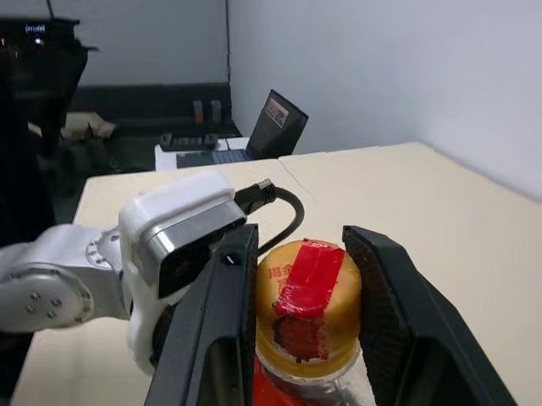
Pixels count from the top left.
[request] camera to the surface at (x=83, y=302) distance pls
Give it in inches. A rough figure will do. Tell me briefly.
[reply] Maybe 8 inches.
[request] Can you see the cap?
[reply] yes
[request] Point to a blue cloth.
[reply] There isn't a blue cloth in this view.
